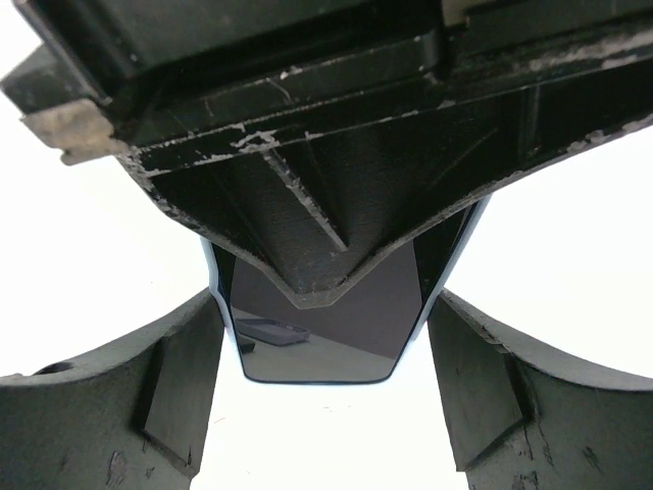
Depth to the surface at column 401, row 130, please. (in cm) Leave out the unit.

7.2

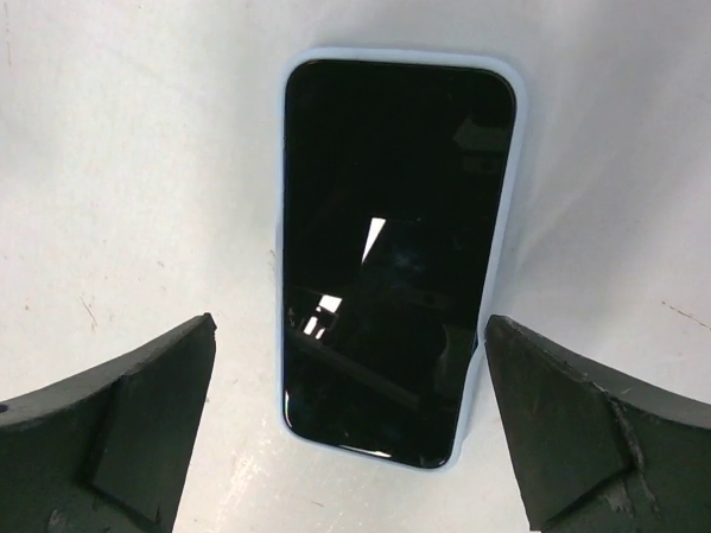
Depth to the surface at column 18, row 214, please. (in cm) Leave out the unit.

21.5

